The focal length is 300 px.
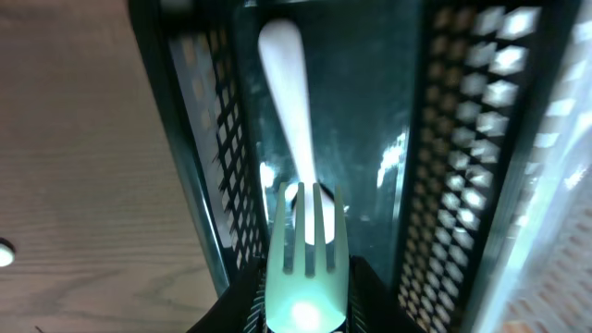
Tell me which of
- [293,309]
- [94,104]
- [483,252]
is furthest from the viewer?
[94,104]

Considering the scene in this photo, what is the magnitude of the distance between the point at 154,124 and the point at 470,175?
0.178 metres

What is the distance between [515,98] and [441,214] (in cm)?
8.1

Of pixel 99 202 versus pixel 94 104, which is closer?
pixel 94 104

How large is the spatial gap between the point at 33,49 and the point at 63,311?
225mm

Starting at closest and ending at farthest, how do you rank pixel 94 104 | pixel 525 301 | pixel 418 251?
pixel 94 104 < pixel 418 251 < pixel 525 301

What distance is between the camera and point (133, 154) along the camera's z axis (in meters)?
0.192

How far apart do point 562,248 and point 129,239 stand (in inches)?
13.41

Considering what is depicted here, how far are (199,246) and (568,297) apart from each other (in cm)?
29.7

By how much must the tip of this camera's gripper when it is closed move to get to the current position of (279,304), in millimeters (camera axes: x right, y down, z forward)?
(-5, 8, -5)

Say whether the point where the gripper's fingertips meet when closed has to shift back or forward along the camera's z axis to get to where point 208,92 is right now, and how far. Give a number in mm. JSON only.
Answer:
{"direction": "forward", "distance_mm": 26}

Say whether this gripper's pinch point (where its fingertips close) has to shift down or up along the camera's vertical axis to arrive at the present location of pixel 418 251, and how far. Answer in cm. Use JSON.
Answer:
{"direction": "down", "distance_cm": 2.5}

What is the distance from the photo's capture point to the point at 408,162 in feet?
0.668

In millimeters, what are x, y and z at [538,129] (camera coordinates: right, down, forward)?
(84, -13, 104)

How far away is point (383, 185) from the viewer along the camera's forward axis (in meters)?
0.214

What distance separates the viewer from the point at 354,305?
0.077 metres

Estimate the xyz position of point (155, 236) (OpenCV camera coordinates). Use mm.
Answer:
(-108, 52, 226)

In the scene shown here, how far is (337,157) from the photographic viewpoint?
201mm

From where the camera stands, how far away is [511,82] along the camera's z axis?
0.360ft

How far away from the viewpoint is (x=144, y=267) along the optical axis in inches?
9.49

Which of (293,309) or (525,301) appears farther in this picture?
(525,301)

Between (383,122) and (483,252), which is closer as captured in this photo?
(483,252)

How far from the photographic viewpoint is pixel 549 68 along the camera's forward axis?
0.096m

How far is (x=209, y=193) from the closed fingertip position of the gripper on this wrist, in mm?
49

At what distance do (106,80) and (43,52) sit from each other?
0.032 m

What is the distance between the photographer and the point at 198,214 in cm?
12.3

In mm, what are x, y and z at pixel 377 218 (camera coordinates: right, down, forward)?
(61, 39, 229)
